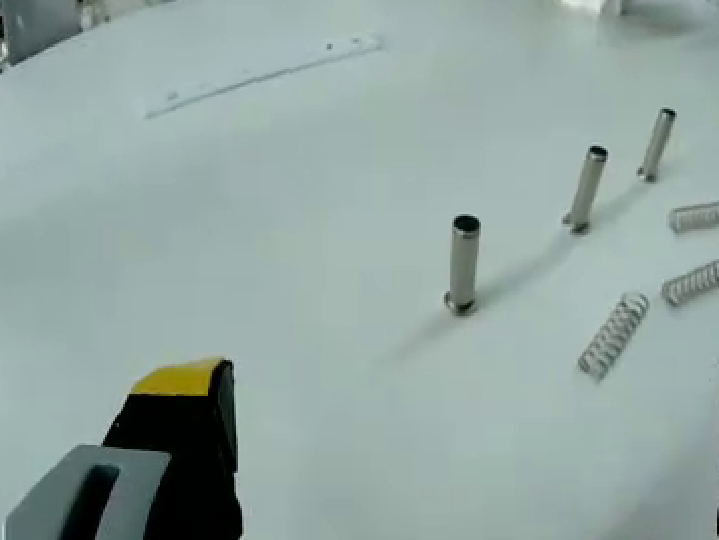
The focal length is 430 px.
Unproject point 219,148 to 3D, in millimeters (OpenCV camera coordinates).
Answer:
(-126, -98, 349)

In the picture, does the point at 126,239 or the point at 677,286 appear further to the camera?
the point at 126,239

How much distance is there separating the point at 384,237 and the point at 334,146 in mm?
110

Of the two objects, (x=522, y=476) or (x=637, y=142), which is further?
(x=637, y=142)

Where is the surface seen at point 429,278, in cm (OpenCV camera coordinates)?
(3.9, 0.5, 23.7)

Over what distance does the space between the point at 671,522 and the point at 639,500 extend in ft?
0.07

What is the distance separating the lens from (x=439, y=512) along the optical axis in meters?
0.16

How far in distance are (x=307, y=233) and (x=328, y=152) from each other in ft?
0.29

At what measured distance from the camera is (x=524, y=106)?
34.6 centimetres

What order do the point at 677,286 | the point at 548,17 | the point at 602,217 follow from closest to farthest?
1. the point at 677,286
2. the point at 602,217
3. the point at 548,17

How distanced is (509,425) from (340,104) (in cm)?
31.3

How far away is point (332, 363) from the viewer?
0.21m

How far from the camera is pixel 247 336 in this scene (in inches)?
8.91

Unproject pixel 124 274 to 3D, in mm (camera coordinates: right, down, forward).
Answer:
(-164, 11, 265)

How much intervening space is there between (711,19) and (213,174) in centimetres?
100.0

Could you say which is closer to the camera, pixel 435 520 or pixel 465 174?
pixel 435 520

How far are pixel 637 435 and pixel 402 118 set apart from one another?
0.980 ft

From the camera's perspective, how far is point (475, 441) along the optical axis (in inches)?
6.89

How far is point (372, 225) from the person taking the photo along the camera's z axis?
0.884ft

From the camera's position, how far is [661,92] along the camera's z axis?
1.149ft

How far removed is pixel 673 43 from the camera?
0.45m

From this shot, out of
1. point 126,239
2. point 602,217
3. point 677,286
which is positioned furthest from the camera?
point 126,239

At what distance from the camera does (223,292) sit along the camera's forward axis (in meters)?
0.25
